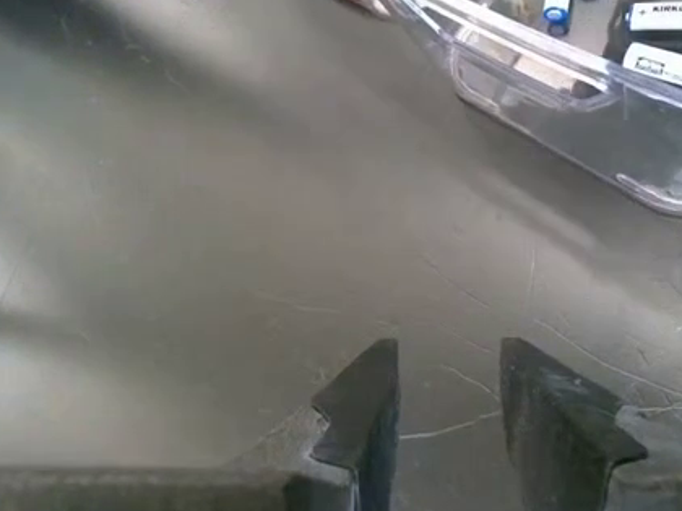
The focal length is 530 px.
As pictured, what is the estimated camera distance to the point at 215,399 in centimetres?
27.9

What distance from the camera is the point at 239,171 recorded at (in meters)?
0.308

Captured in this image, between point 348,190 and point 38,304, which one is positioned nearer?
point 348,190

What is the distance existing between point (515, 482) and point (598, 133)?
146mm

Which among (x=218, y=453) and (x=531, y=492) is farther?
(x=218, y=453)

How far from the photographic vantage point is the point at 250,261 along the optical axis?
289 mm

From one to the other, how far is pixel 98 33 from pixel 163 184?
154 mm

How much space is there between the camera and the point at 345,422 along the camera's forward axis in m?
0.068

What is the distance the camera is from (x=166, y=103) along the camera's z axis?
35.3 cm

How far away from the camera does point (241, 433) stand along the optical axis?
266mm

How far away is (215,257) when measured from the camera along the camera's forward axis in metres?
0.302

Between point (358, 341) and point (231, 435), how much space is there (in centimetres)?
8.4

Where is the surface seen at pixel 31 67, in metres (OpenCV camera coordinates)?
(-0.238, -0.146, 0.439)

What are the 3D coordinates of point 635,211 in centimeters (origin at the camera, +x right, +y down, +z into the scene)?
(11.7, -1.8, 19.9)

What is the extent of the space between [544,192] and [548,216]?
0.036 ft

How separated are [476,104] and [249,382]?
0.176 meters

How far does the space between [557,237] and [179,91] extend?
25.4 cm

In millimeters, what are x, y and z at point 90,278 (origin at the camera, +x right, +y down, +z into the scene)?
(-157, 15, 349)

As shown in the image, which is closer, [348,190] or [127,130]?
[348,190]

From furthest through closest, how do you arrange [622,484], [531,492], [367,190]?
[367,190] → [531,492] → [622,484]

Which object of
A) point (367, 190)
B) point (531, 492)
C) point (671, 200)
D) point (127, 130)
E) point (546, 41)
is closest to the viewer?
point (531, 492)

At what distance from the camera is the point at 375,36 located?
0.283 meters

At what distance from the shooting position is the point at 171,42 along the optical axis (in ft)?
1.194
